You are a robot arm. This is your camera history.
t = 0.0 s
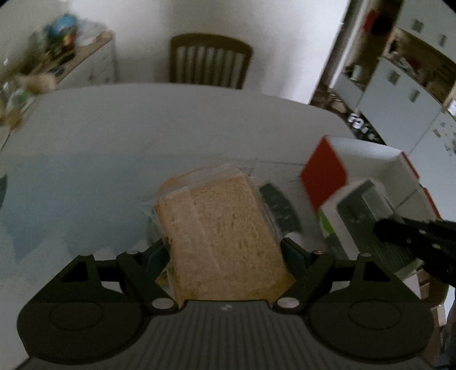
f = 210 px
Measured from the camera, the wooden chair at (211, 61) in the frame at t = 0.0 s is 104.4 centimetres away.
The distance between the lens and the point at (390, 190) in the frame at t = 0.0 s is 43.1 centimetres.
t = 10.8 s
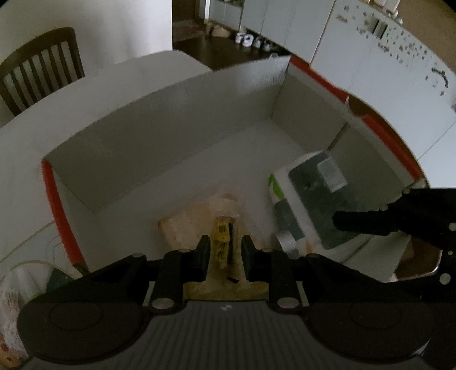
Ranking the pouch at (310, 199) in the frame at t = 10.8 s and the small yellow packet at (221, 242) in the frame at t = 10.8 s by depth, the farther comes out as the pouch.
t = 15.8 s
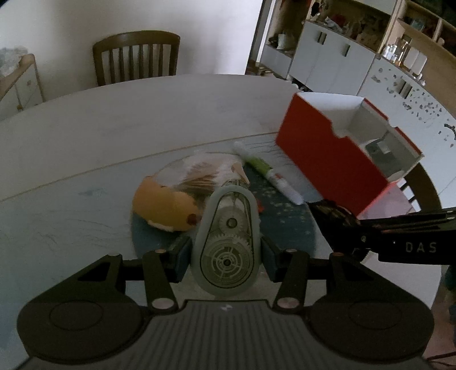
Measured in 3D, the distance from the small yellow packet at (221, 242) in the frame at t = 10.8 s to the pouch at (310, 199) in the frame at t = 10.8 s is 10.3 centimetres.
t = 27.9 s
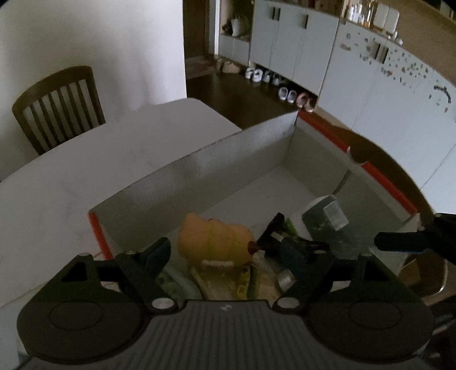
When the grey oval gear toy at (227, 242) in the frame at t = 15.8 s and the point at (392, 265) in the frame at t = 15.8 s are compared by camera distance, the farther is the point at (392, 265) in the frame at t = 15.8 s.
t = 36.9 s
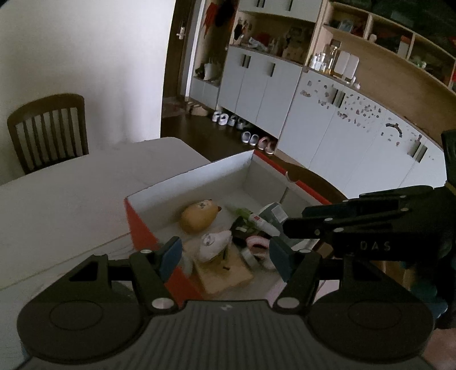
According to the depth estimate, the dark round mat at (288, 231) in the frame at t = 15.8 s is 27.6 centimetres from the camera.
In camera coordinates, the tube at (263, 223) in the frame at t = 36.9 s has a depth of 36.1 centimetres.
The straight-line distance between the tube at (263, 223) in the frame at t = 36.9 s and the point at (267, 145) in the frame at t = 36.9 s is 196.2 centimetres.
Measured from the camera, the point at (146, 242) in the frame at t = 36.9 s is 26.3 centimetres away.
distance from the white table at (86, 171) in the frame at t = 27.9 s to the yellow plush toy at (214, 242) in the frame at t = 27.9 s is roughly 29.0 centimetres
